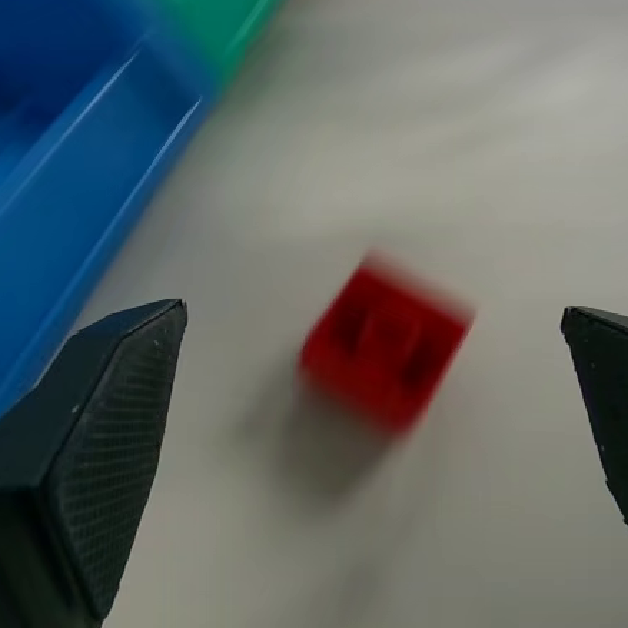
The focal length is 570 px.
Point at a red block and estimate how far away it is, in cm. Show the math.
Pixel: (382, 348)
Opposite edges: (325, 312), (441, 378)
Apparent size = √((441 - 325)² + (378 - 312)²) = 133 px
True size ≈ 3.3 cm
Depth = focal length · true size / apparent size = 570 · 3.3 / 133 = 14.1 cm
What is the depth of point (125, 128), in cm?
14.4
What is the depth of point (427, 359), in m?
0.142
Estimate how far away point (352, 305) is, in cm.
14.8
